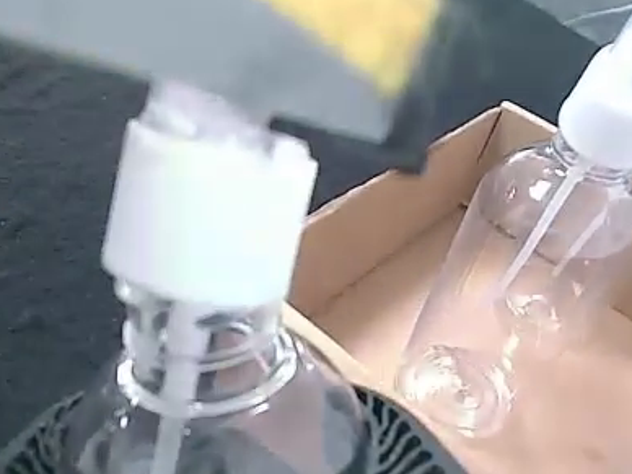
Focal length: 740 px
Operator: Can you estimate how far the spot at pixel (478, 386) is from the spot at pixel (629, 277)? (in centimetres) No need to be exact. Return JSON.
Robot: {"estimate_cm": 8}
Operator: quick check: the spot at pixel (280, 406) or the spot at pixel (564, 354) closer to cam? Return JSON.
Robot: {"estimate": "spot at pixel (280, 406)"}
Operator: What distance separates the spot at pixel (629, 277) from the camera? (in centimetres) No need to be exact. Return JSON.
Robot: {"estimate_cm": 28}
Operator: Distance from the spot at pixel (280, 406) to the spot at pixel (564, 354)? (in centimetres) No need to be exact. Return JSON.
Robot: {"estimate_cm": 19}
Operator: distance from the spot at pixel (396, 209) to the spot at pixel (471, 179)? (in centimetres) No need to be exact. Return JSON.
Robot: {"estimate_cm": 6}
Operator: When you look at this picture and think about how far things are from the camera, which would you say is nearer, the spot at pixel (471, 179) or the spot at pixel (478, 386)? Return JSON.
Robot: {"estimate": "spot at pixel (478, 386)"}
